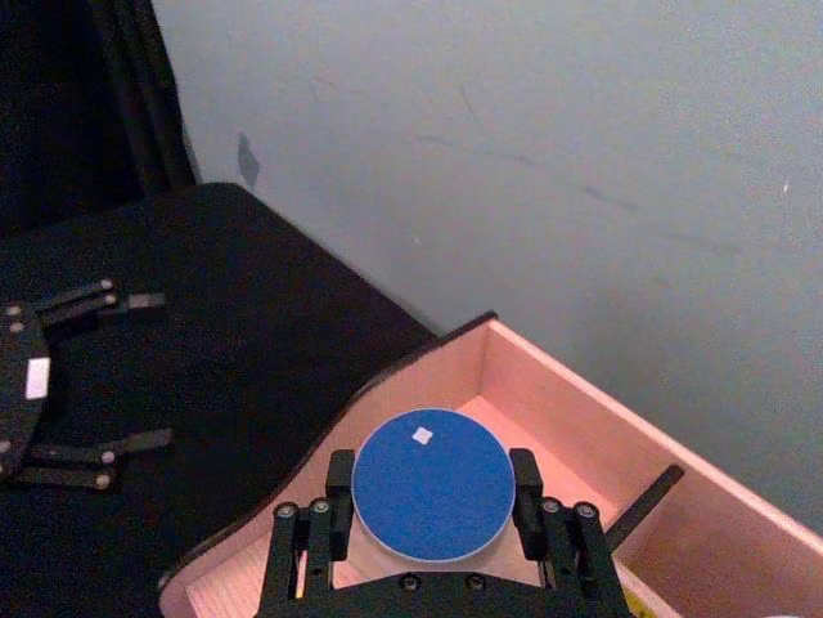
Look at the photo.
Range to the blue lid?
Answer:
14.2 cm
